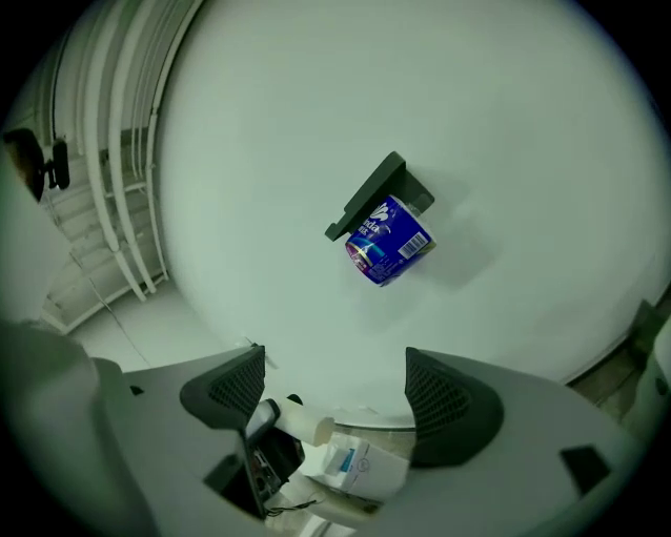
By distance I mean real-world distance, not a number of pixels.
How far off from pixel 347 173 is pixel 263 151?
0.252 m

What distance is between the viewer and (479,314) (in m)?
0.290

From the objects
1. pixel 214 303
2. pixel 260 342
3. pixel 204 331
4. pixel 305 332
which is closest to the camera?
pixel 305 332

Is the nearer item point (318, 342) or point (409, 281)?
point (409, 281)

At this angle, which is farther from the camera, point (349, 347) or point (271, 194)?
point (349, 347)

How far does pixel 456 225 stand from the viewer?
0.250m

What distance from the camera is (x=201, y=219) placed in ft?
2.039

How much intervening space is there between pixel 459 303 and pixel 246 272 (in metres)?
0.717

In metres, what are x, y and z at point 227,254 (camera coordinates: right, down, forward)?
(-0.475, -0.060, 0.622)

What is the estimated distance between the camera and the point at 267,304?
0.632 m

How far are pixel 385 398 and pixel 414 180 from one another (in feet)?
2.767

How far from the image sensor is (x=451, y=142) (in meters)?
0.193

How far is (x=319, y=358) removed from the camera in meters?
0.652

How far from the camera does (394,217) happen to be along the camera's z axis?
184mm

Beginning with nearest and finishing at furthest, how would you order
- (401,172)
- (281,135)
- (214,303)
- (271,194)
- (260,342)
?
(401,172) < (281,135) < (271,194) < (260,342) < (214,303)

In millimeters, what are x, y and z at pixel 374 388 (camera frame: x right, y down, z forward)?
(171, 523, 585)

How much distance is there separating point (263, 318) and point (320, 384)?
1.637ft

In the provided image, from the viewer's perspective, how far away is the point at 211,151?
0.420 metres

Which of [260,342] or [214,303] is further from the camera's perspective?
[214,303]

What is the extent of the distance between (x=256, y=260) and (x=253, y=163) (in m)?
0.321

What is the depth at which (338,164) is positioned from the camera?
0.969 ft

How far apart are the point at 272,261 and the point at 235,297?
468 millimetres

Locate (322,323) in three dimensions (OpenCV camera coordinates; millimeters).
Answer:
(-45, 188, 528)
